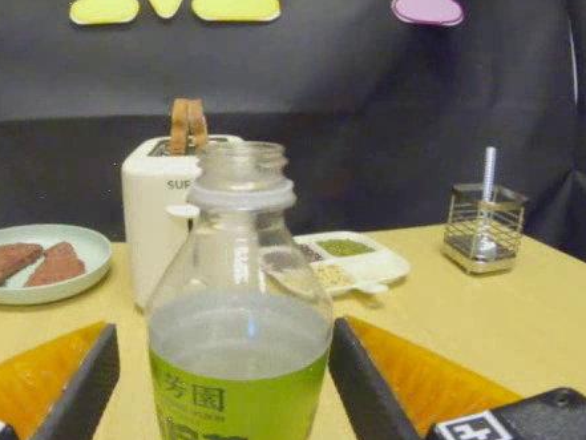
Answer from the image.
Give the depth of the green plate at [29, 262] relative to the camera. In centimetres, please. About 41.8 centimetres from the camera.
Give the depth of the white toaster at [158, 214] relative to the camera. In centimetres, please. About 33.0 centimetres from the camera.
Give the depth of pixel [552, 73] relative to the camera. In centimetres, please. About 76.0 centimetres from the camera.
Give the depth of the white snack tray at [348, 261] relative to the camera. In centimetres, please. About 49.0 centimetres from the camera.
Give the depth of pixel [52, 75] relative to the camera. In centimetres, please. About 51.6 centimetres from the camera.
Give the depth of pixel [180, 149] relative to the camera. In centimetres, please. About 39.4 centimetres from the camera.
